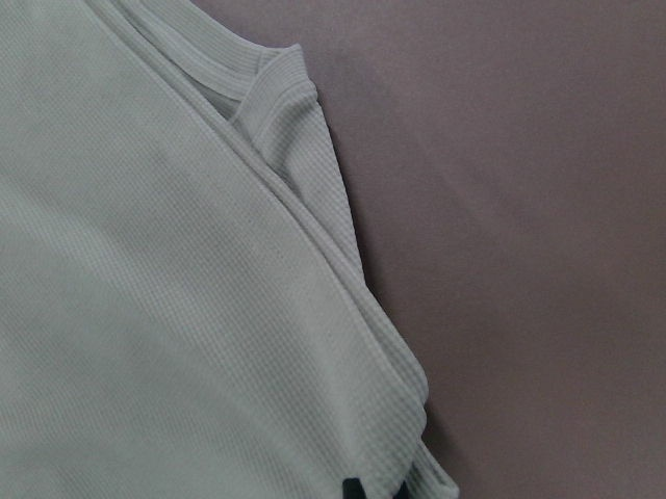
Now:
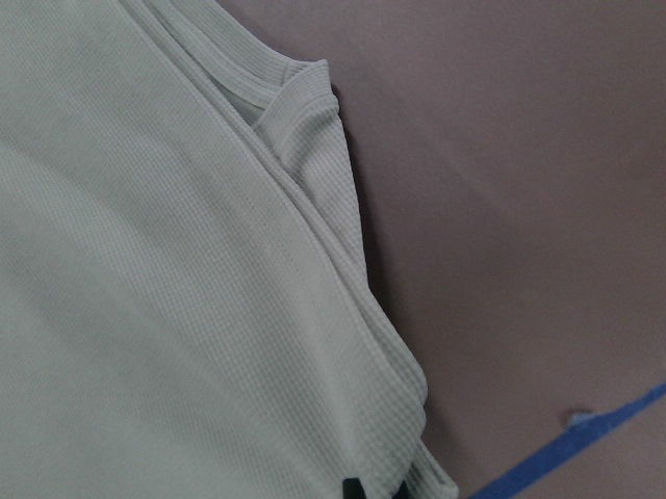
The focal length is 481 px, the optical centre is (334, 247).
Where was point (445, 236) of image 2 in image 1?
[519, 371]
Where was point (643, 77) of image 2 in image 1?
out of view
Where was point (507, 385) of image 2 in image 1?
out of view
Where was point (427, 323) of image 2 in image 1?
[498, 469]
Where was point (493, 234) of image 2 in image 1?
[574, 372]
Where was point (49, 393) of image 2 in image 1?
out of view
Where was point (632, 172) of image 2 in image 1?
out of view
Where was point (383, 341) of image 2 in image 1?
moved
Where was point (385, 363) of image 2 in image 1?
moved
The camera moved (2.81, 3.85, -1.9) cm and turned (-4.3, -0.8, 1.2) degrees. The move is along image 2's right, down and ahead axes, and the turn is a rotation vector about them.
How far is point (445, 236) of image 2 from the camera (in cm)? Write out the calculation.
Same point in image 1: (519, 371)
Lens distortion: small
Without the rotation = (519, 371) rotated by (4.3, 0.8, -1.2) degrees = (526, 330)
Parallax in y = 330 − 236 = 94 px
Pixels from centre = 330 − 247 = 83 px
Depth = (focal length × move down − pixels from centre × move ahead) ÷ parallax = (481 × 3.85 − 83 × (-1.9)) ÷ 94 = (1851.85 − (-157.7)) ÷ 94 = 2009.55 ÷ 94 = 21.4 cm
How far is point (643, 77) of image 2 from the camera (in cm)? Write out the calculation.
Same point in image 1: out of view, so can't triangulate
Depth ≈ 19.8 cm
